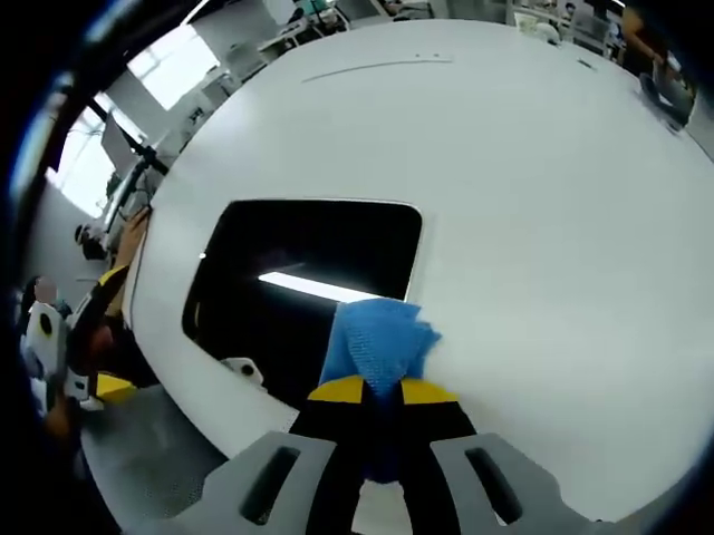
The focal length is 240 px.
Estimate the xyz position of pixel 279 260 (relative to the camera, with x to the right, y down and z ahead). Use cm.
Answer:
(-7.3, -1.0, 17.7)

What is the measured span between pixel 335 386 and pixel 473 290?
96 mm

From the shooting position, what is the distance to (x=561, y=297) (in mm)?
114

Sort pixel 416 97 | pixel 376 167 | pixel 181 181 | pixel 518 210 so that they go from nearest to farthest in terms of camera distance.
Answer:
pixel 518 210 → pixel 376 167 → pixel 416 97 → pixel 181 181

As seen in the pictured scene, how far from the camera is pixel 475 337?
0.124 m

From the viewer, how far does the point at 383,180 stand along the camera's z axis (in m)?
0.183

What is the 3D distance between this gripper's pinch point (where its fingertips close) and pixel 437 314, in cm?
4.2

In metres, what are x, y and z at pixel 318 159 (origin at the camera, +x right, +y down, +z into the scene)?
(-0.054, -0.116, 0.217)

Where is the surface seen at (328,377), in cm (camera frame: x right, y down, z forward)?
(-2.2, 5.5, 11.4)

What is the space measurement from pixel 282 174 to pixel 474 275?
8.38 inches

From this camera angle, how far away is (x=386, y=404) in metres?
0.093

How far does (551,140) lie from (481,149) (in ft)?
0.286

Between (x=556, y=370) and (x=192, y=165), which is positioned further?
(x=192, y=165)

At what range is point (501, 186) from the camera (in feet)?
0.498

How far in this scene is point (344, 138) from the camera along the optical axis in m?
0.219

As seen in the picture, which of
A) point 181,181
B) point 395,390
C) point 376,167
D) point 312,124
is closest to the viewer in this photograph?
point 395,390

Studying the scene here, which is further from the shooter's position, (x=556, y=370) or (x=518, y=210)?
(x=518, y=210)

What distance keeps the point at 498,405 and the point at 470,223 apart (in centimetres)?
11.9

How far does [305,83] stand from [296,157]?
0.907 feet

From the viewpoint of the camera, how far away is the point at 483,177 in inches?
6.24

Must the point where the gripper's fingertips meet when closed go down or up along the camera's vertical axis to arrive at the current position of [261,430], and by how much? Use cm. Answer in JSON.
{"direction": "down", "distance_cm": 6.6}

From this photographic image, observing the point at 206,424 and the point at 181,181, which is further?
the point at 181,181

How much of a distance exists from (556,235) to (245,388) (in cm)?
26.0

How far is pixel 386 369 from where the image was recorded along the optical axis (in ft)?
0.325

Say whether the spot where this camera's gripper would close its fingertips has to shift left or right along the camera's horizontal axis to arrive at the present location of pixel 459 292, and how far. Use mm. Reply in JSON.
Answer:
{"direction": "right", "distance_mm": 42}

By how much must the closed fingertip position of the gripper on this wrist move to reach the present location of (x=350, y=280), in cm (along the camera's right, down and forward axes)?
(-2.4, -5.1, 2.6)

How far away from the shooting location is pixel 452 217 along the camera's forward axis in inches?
6.07
